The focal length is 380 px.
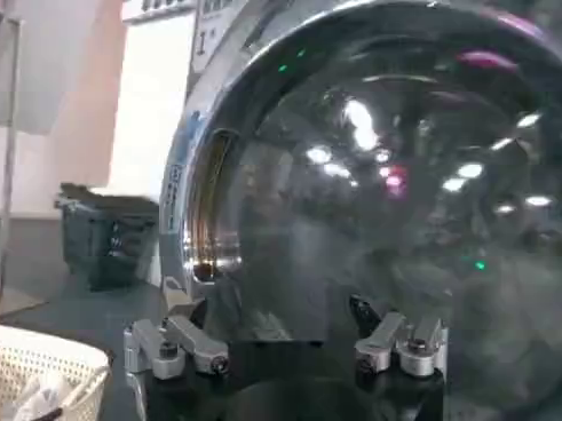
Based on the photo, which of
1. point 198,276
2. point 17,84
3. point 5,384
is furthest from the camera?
point 17,84

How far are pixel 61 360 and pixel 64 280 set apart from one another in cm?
109.0

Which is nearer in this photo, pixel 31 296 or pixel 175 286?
pixel 175 286

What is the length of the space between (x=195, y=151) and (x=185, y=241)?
122 millimetres

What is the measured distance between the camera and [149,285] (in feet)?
5.902

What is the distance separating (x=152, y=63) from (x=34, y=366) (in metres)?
1.658

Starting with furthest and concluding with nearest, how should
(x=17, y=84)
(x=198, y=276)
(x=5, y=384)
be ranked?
(x=17, y=84)
(x=5, y=384)
(x=198, y=276)

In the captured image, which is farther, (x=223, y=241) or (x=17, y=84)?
(x=17, y=84)

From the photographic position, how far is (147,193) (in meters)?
1.929

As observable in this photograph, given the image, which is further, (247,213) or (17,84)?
(17,84)

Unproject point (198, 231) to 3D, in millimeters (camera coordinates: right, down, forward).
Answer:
(-115, 29, 522)

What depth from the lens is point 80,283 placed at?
66.79 inches

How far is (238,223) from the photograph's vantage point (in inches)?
21.09

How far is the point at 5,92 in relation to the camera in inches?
52.58

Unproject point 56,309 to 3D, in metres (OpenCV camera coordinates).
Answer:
(-0.833, 0.367, 1.355)

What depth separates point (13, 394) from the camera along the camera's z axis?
0.744 m

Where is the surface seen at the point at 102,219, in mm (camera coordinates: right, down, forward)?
(-769, 37, 1595)

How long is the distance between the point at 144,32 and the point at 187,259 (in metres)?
1.952

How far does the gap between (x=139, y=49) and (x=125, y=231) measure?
1051 millimetres

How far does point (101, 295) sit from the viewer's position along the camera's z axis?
1564 mm

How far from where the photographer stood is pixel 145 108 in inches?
78.26

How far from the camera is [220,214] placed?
0.537m

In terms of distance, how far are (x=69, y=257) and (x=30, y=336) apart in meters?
1.096
